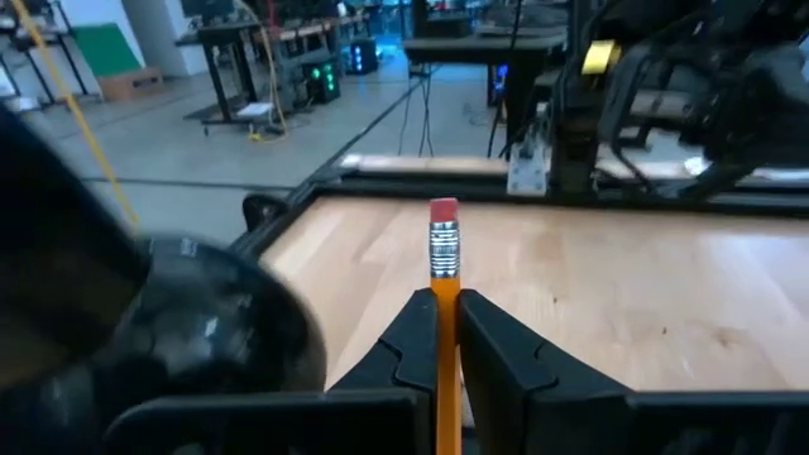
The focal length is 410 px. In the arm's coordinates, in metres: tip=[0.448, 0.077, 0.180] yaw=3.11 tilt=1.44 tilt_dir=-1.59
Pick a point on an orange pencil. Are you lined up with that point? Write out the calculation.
Orange pencil: at (444, 273)
Spot straight below the gripper: (445, 303)
Offset right in the image ≈ 0.000 m
Offset up in the image ≈ -0.001 m
Image right, in the arm's axes = (cos(yaw), sin(yaw)) = (cos(3.11), sin(3.11)) = (-1.000, 0.032)
Image up, in the arm's axes = (-sin(yaw), cos(yaw)) = (-0.032, -1.000)
Move = offset right × image right + offset up × image up = 0.000 × (-1.000, 0.032) + (-0.001) × (-0.032, -1.000) = (0.000, 0.001) m
Target = tip + move = (0.448, 0.077) + (0.000, 0.001) = (0.448, 0.078) m
Length of the move = √(0.000² + 0.001²) = 0.001 m
Lined up (within 0.02 m)? 0.001 < 0.02, so yes
